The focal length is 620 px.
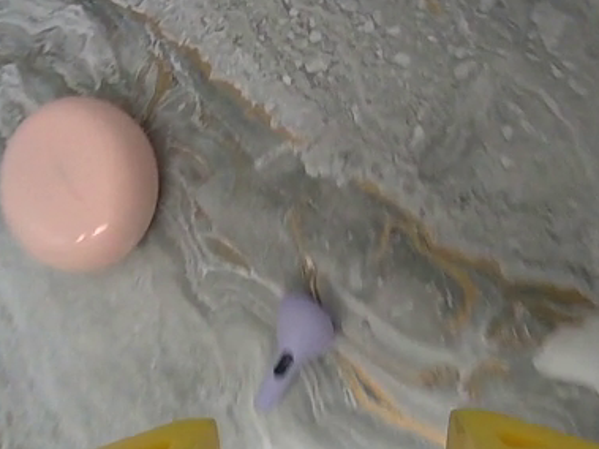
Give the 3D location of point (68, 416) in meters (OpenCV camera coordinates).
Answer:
(-0.070, 0.059, 0.192)

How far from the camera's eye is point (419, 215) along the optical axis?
5.87 inches

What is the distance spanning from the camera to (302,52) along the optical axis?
16.2cm

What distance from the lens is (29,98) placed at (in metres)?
0.201

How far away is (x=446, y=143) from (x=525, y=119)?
0.74 inches

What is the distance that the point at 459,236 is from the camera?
0.145 metres

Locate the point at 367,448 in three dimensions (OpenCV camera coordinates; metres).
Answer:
(0.017, 0.055, 0.154)

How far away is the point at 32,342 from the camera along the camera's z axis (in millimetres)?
199

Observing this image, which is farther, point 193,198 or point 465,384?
point 193,198

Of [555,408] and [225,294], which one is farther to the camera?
[225,294]

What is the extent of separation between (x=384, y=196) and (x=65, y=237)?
86 mm

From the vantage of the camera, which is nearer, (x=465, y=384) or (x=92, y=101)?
(x=465, y=384)

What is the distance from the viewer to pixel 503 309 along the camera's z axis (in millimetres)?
141

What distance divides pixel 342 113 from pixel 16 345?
0.129m

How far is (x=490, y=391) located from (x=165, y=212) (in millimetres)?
100

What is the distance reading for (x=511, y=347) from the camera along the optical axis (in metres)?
0.140

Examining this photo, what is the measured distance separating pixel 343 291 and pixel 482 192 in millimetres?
42

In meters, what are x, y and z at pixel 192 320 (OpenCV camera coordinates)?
(-0.030, 0.027, 0.175)

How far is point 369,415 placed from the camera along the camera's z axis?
0.154 meters

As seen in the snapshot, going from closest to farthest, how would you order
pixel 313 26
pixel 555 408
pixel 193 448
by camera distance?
pixel 193 448 < pixel 555 408 < pixel 313 26

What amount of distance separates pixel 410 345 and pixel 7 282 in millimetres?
133

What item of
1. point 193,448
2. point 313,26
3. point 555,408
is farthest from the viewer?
point 313,26

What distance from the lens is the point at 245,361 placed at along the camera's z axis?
0.168 m
